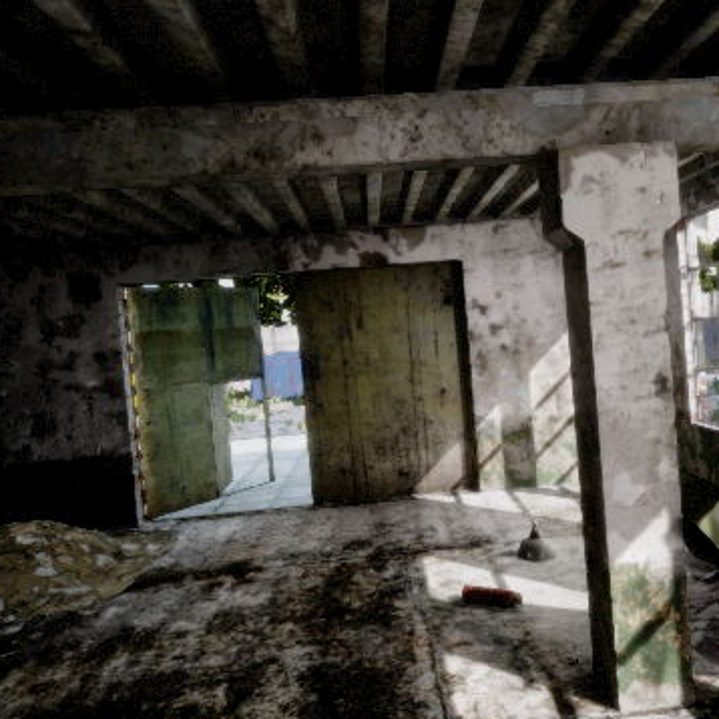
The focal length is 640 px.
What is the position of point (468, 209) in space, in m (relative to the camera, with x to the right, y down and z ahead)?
(1.70, -2.30, 9.67)

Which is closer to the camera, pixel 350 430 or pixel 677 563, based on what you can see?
pixel 677 563

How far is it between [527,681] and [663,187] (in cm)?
383

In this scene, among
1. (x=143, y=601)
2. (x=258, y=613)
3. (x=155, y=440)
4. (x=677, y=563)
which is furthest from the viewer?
(x=155, y=440)

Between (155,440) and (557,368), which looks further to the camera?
(155,440)

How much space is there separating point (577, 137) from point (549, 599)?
4.42 m

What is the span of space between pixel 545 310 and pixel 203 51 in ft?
25.6

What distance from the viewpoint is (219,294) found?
12283mm

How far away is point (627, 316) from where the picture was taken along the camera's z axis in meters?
4.26

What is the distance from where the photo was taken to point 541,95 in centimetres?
418

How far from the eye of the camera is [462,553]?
787cm

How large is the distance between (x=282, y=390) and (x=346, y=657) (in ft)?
83.5

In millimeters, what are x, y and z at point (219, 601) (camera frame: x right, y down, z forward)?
(-1489, 2635, 7279)

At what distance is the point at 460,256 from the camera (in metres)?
10.4

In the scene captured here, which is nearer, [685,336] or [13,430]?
[685,336]

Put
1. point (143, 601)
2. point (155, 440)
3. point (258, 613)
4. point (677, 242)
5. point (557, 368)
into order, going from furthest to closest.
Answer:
point (155, 440), point (557, 368), point (677, 242), point (143, 601), point (258, 613)

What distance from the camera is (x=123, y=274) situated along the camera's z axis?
10.6m

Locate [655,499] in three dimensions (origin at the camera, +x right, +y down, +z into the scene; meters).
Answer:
(2.07, 0.97, 4.31)

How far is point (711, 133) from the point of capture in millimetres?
4302

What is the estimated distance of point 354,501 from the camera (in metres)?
10.9

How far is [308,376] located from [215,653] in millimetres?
5407

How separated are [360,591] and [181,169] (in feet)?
15.7

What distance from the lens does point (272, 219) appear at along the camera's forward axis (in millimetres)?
9585
